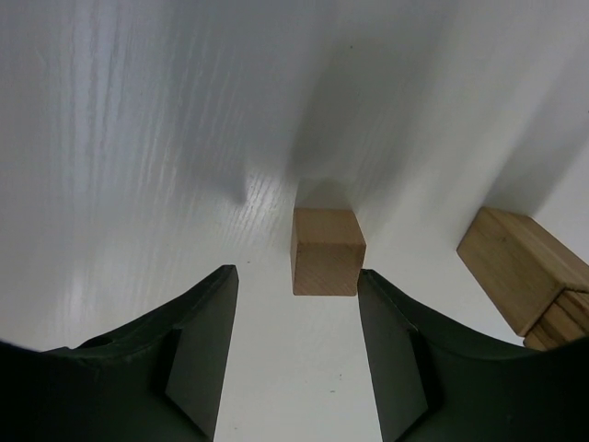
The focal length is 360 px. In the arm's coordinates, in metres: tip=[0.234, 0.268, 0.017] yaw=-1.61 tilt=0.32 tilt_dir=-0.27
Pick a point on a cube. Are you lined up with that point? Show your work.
Cube: at (328, 246)
Spot straight below the gripper: (293, 266)
Error right in the picture ≈ 0.015 m
Error up in the picture ≈ 0.009 m
Picture right, in the arm's axes = (cos(yaw), sin(yaw)) = (cos(-1.61), sin(-1.61)) = (-0.039, -0.999)
Picture up, in the arm's axes = (-sin(yaw), cos(yaw)) = (0.999, -0.039)
Move = error right × picture right + error up × picture up = 0.015 × (-0.039, -0.999) + 0.009 × (0.999, -0.039) = (0.008, -0.015) m
New position = tip + move = (0.234, 0.268) + (0.008, -0.015) = (0.242, 0.253) m
Distance to move = √(0.008² + (-0.015)²) = 0.017 m
Lined up (within 0.02 m)? 0.017 < 0.02, so yes
